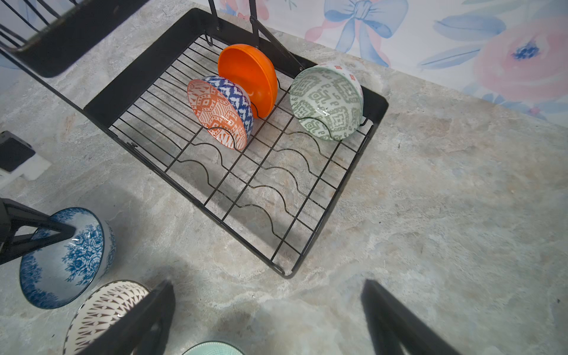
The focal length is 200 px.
Query: Which vertical direction, in this photo, should the gripper move to put distance between itself and the plain orange bowl @ (248, 77)?
Result: down
Query: In the camera view, which way is the orange-white patterned bowl @ (219, 111) from the grey-green bowl @ (327, 101): left or right?
Result: left
Query: To keep away from the plain orange bowl @ (248, 77), should the gripper head left or head right?
Result: right
Query: Does pushing the gripper 50 cm ahead make its fingertips undershoot the grey-green bowl @ (327, 101)?
Result: no
Query: fingertips past the plain orange bowl @ (248, 77) after moving the gripper 20 cm forward?
Result: no
Query: Can you tell me whether moving the gripper 20 cm forward would leave its fingertips short of the orange-white patterned bowl @ (219, 111)?
Result: yes
